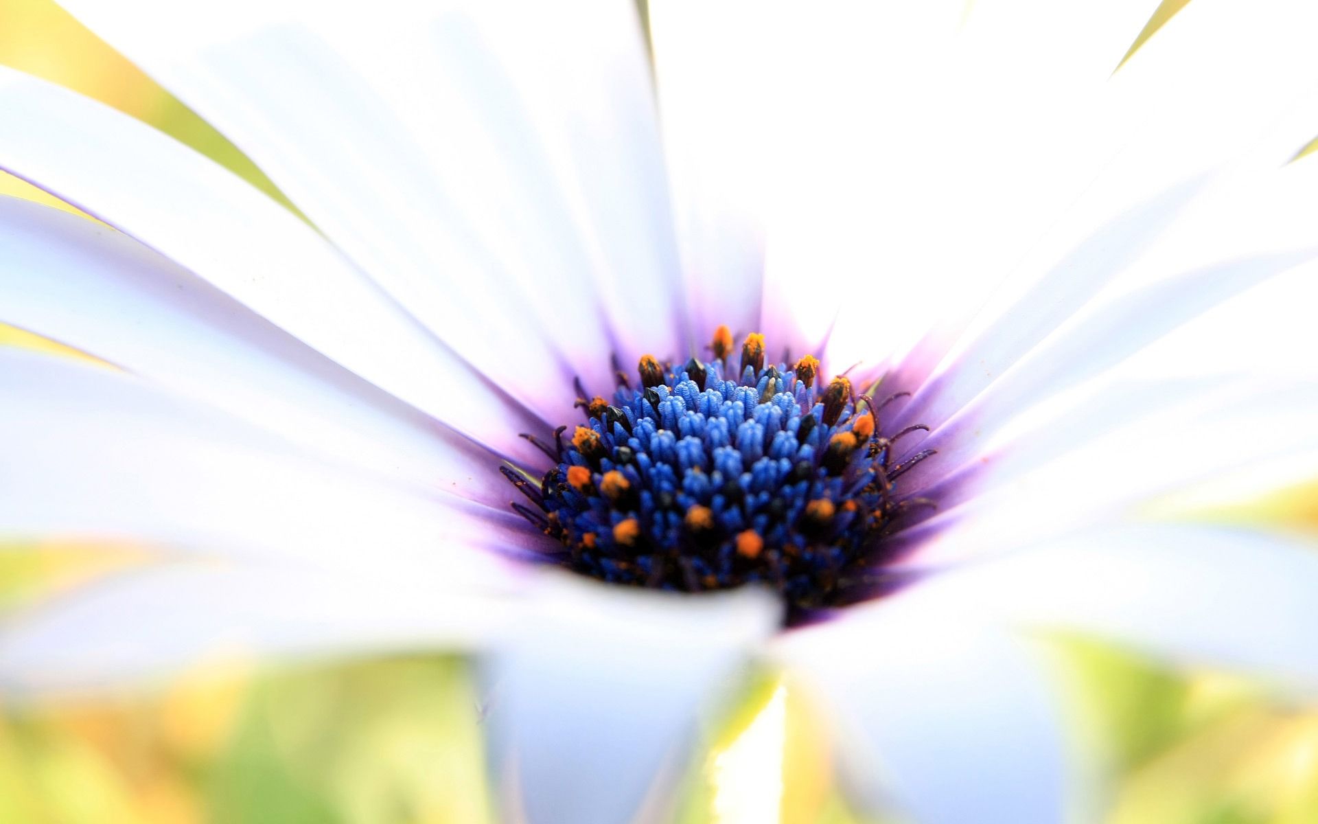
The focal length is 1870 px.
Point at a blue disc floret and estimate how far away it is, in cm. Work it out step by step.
Location: (721, 481)
Opposite edges: (508, 474), (895, 485)
Size in pixels = √((895 − 508)² + (485 − 474)²) = 387 px
Actual size ≈ 1.2 cm
Depth = focal length × actual size ÷ size in pixels = 1870 × 1.2 ÷ 387 = 5.8 cm
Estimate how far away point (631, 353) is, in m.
0.065
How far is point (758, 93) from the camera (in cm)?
6.4
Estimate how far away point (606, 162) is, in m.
0.064
